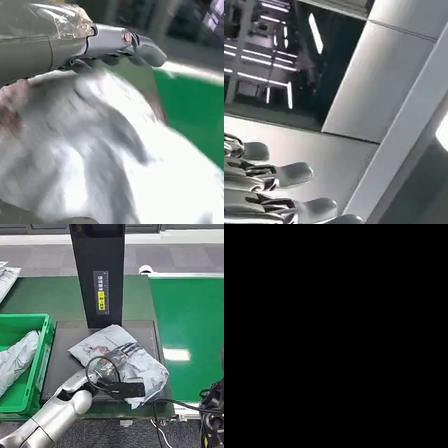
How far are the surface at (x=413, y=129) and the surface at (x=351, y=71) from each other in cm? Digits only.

87

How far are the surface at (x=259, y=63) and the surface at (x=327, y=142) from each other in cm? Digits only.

103

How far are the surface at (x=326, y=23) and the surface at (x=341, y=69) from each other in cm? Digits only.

42

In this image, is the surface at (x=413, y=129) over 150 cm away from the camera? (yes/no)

Yes.

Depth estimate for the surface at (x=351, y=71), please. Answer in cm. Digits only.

271

